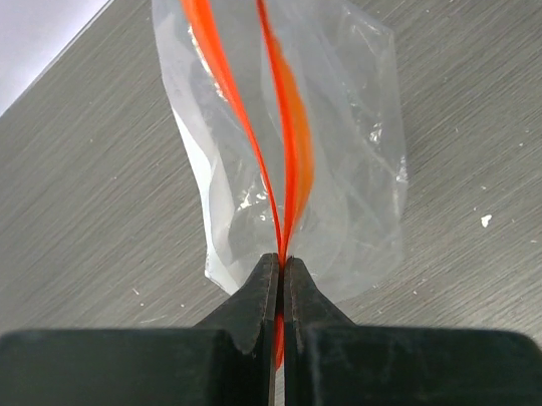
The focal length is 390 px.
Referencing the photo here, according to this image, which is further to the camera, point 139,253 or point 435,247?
point 139,253

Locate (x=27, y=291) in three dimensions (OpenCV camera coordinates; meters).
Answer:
(-0.325, 0.118, 0.528)

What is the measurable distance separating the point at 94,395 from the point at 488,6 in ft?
1.371

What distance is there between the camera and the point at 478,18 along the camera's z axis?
345 mm

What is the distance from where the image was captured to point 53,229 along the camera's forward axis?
0.526m

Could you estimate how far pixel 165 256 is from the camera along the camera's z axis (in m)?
0.442

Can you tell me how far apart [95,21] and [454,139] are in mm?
501

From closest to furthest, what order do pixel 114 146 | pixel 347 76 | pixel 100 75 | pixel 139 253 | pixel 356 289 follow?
1. pixel 356 289
2. pixel 347 76
3. pixel 139 253
4. pixel 114 146
5. pixel 100 75

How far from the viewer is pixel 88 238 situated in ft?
1.629

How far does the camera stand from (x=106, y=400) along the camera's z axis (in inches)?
1.22

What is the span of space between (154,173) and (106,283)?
0.143 metres

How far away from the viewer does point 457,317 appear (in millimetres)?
310

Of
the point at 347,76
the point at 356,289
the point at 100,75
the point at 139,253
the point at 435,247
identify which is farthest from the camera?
the point at 100,75

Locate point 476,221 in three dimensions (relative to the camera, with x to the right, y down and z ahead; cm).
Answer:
(16.9, 1.5, 31.7)

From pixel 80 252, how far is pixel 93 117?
0.580 ft

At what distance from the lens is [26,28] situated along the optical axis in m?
0.559

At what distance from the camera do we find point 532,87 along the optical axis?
317 mm

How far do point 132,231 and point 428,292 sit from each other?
13.03 inches

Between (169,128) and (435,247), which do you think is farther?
(169,128)

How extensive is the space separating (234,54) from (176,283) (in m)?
0.264

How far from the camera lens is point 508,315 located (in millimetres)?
295

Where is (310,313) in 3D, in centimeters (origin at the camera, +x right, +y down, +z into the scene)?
(0.9, 2.5, 8.9)

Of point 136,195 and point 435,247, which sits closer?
point 435,247
